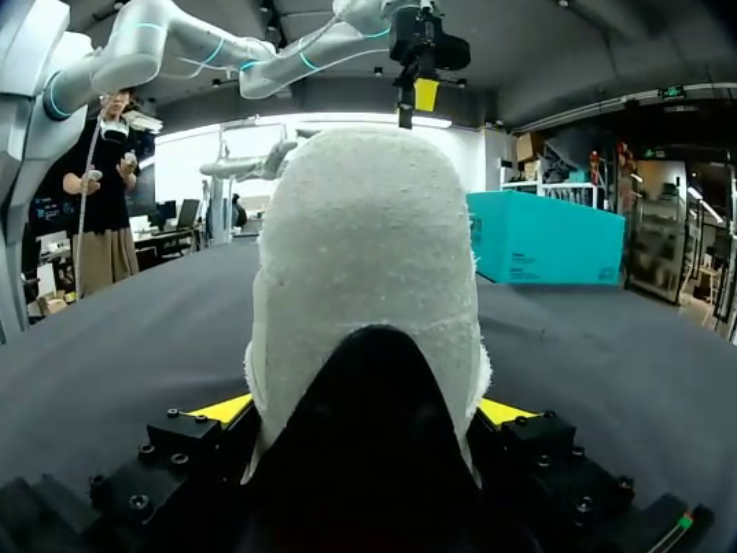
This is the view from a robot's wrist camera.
shallower of the point at column 456, row 316 and the point at column 302, row 95 = the point at column 456, row 316
point-to-point distance the point at column 504, row 147–the point at column 273, row 336 = 223 inches
camera-to-point at column 331, row 281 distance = 3 inches
